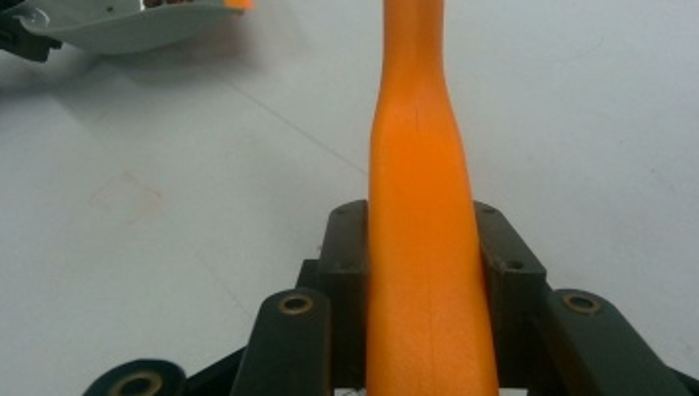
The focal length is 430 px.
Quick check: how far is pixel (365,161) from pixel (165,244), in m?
approx. 0.115 m
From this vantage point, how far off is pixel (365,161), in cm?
approx. 24.0 cm
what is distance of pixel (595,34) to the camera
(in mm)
approx. 269 mm
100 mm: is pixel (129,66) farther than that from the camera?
yes
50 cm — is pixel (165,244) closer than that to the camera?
yes
